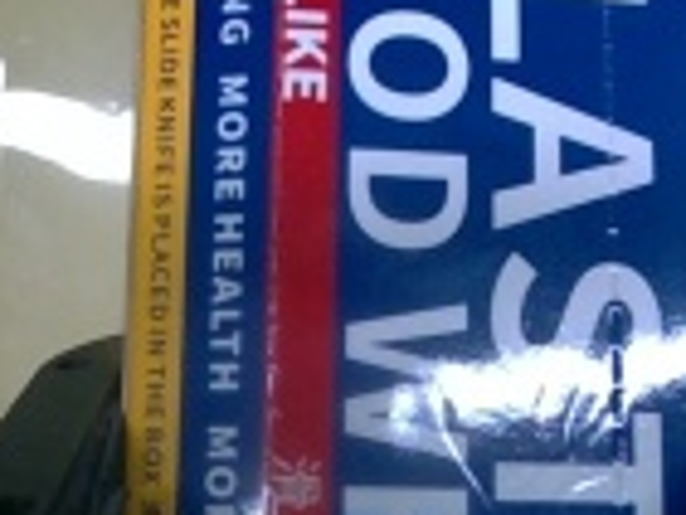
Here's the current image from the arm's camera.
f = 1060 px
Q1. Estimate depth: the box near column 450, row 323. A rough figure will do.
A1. 0.09 m

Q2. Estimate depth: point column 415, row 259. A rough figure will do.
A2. 0.09 m

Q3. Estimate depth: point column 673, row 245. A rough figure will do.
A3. 0.09 m

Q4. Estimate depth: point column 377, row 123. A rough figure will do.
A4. 0.09 m

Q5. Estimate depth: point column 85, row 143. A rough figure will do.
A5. 0.31 m

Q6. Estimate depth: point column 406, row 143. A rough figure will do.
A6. 0.09 m

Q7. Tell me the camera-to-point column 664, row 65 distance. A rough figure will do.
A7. 0.10 m

